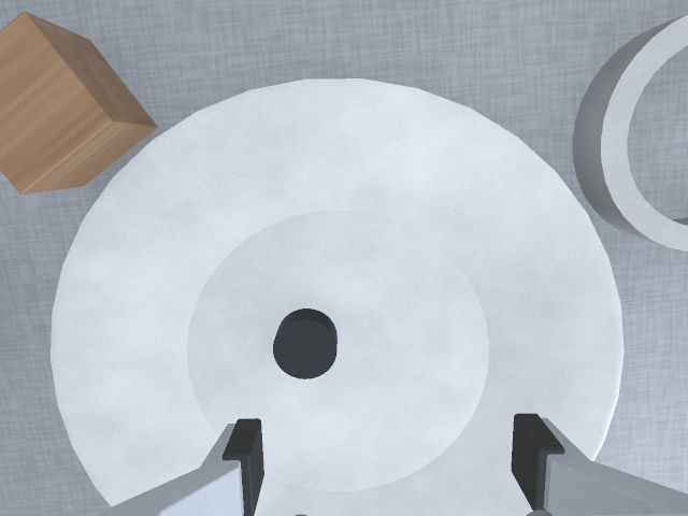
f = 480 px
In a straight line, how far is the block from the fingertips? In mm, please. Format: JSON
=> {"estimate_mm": 156}
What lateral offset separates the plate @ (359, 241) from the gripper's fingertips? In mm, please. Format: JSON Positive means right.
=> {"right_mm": -4}
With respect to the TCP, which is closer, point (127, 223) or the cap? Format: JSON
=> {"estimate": "cap"}
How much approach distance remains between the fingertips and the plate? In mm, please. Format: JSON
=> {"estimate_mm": 105}
